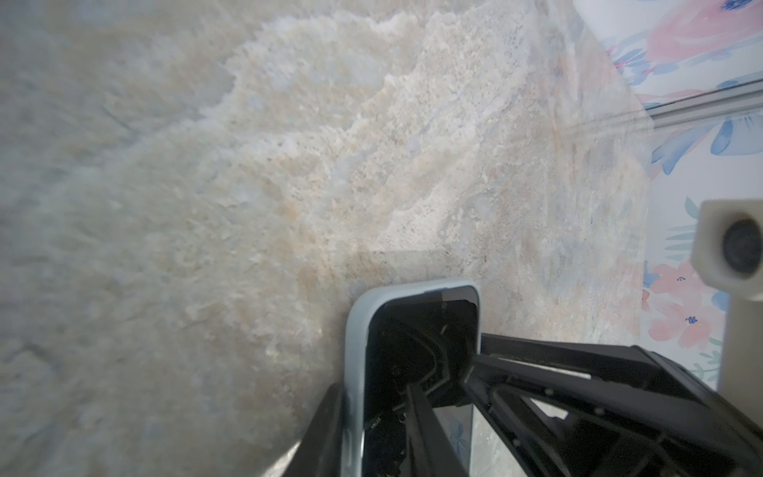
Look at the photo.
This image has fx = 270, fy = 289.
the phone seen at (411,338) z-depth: 10 cm
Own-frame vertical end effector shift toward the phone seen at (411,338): up
